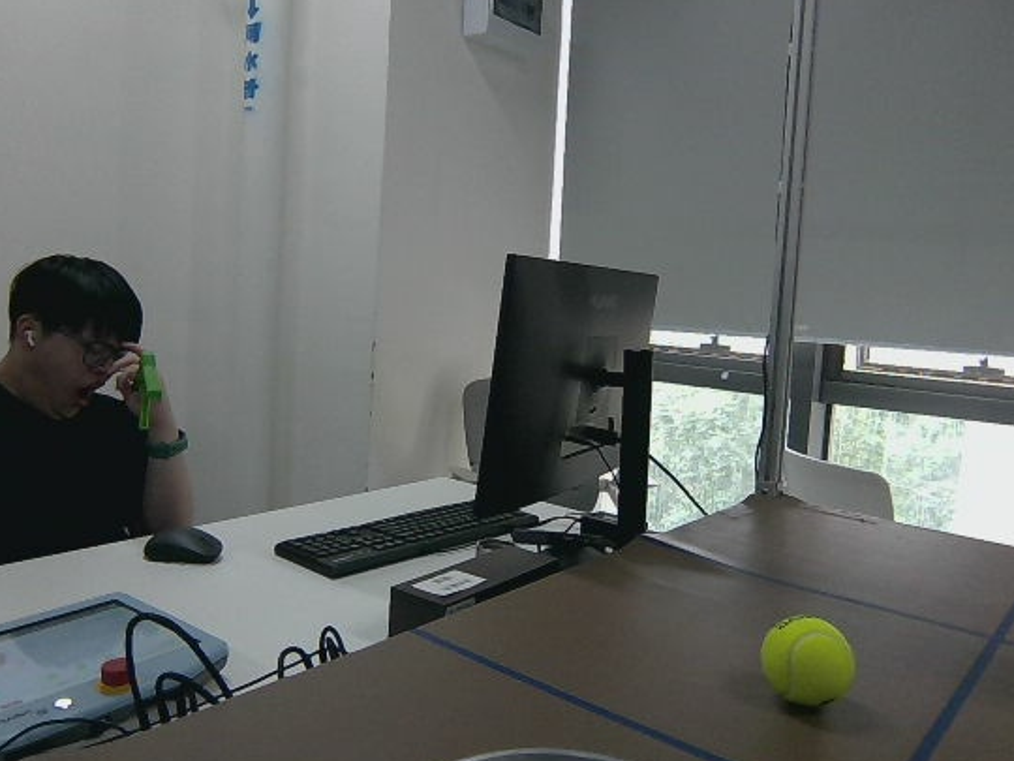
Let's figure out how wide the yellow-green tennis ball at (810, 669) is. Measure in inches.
~2.6 inches

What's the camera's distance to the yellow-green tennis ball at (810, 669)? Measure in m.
~0.652 metres

